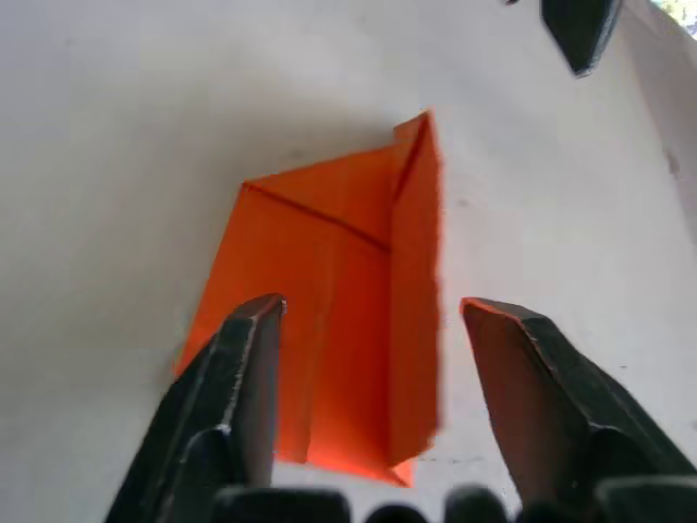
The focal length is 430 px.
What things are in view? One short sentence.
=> A folded piece of paper on a pale surface, dark gripper fingers, and part of a dark object at the top.
Determine whether the surface at 573,361 is positioned farther from the camera than the surface at 415,157. Write 1 for yes and 0 for no.
=> 0
Find the distance between the surface at 323,359 and the surface at 358,288. Roughly is fine.
=> My estimate is 3 cm.
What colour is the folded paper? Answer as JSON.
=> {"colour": "orange"}
From the camera's point of view, is the surface at 358,288 more than 8 cm away? Write 1 for yes and 0 for no.
=> 1
What's the distance from my viewpoint to the paper at 338,317? Roughly is fine.
=> 12 cm, roughly.
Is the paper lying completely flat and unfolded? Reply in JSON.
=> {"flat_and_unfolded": false, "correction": "the paper is folded, with a raised flap"}
